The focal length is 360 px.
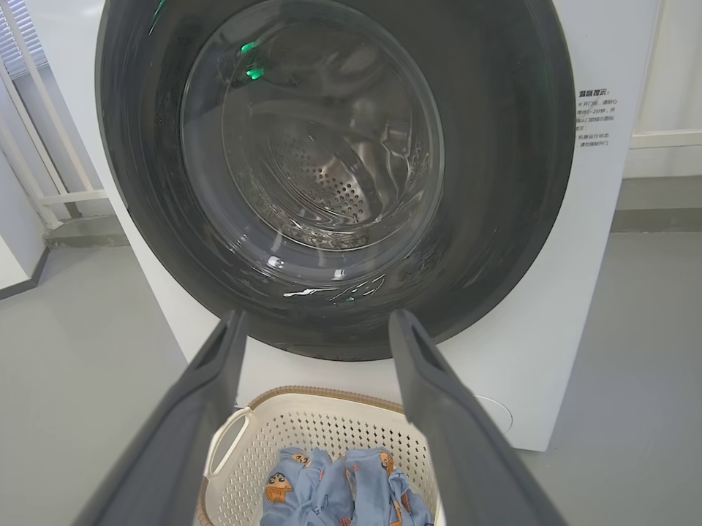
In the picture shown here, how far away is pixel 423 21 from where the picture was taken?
0.850ft

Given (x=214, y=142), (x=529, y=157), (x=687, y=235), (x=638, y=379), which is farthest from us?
(x=687, y=235)

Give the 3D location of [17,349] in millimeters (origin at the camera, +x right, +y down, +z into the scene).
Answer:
(-893, 235, 833)

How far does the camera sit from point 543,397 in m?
0.45

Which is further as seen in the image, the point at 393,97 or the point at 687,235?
the point at 687,235

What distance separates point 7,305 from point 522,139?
1528 mm

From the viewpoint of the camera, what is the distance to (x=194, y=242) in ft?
1.37

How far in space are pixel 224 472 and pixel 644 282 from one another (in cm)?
92.6

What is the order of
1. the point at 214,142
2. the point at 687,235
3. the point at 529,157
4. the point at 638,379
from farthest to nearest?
the point at 687,235 > the point at 638,379 > the point at 214,142 > the point at 529,157

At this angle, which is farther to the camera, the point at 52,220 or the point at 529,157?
the point at 52,220

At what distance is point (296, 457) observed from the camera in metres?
0.48

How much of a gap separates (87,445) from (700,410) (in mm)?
985

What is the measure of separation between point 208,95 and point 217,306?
247mm

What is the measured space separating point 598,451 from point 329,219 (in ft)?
1.60

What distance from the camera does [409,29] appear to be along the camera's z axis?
0.27m

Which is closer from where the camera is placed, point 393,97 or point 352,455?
point 393,97

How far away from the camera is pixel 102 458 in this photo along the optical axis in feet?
1.80

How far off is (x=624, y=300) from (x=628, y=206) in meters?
0.37

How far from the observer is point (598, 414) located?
57.0cm

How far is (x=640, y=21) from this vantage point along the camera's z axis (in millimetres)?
258

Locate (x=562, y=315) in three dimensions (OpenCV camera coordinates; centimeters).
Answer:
(21.3, 5.4, 38.7)

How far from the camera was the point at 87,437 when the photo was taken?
585mm

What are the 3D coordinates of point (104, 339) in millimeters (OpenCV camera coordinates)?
(-628, 197, 835)
